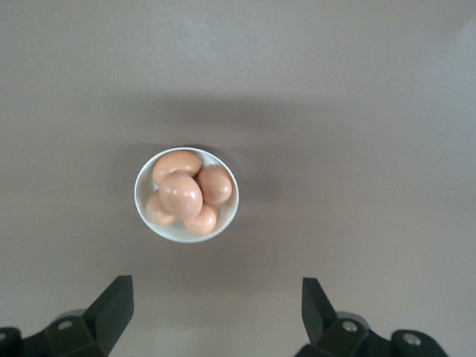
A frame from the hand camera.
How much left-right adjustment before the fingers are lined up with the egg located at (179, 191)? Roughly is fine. 0.05 meters to the left.
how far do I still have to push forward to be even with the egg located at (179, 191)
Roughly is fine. 0.15 meters.
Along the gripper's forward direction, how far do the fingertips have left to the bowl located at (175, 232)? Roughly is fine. 0.19 meters.
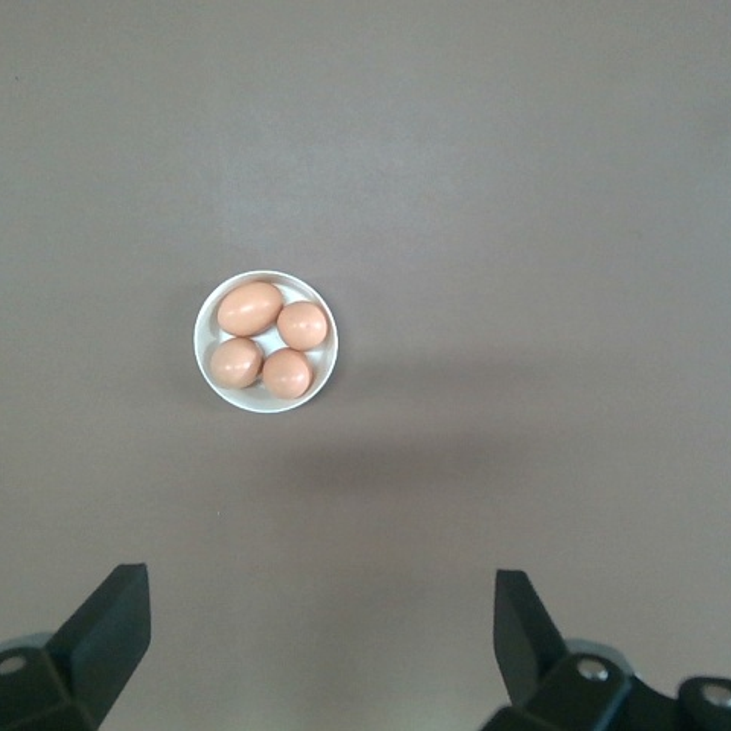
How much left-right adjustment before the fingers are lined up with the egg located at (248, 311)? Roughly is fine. 0.08 meters to the left.
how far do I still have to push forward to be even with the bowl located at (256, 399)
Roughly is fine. 0.34 meters.
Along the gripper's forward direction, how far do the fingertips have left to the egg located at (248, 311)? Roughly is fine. 0.34 meters.
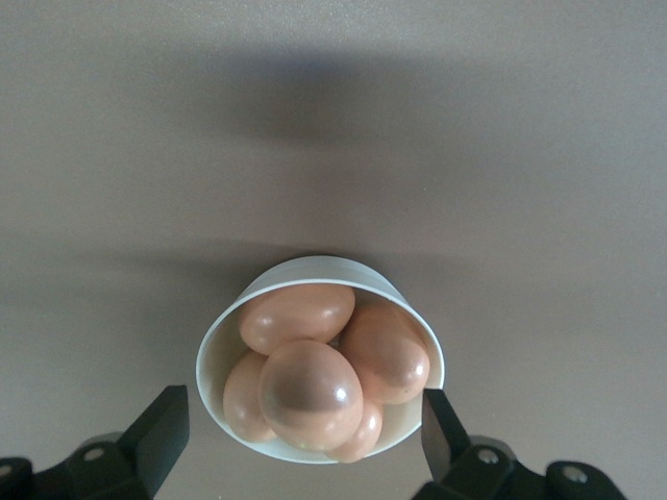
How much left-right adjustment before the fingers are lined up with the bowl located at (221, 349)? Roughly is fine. 0.05 meters to the left.
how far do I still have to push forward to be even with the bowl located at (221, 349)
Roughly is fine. 0.04 meters.
